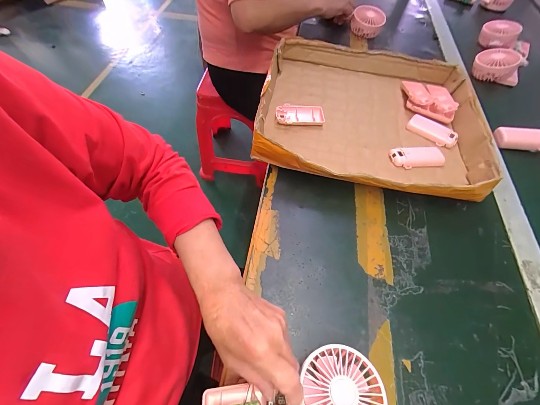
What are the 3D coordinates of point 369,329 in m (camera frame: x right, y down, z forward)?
(0.129, 0.166, 0.335)

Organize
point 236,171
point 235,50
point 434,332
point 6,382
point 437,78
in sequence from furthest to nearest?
point 236,171, point 235,50, point 437,78, point 434,332, point 6,382

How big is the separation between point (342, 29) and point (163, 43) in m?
1.766

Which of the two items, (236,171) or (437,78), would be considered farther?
(236,171)

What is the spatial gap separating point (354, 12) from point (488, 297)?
2.301 ft

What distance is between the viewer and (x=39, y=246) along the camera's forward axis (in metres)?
0.179

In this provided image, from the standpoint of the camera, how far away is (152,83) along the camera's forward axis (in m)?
1.506

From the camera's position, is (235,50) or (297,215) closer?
(297,215)

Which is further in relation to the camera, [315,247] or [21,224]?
[315,247]

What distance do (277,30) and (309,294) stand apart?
590 mm

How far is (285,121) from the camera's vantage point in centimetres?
51.0

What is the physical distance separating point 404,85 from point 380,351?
21.18 inches

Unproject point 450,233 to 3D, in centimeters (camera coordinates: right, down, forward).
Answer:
(28.6, 4.9, 40.8)

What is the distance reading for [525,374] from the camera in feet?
1.025

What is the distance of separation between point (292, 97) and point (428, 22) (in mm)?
517

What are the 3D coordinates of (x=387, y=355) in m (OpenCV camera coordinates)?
(0.145, 0.189, 0.318)

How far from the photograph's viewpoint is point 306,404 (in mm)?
256

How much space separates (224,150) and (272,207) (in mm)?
1002

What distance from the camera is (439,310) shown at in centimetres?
35.1

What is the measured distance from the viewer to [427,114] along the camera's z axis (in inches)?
20.84

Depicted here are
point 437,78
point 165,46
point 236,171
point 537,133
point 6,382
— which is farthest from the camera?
point 165,46

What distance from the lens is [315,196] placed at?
432mm

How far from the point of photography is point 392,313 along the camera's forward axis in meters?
0.346
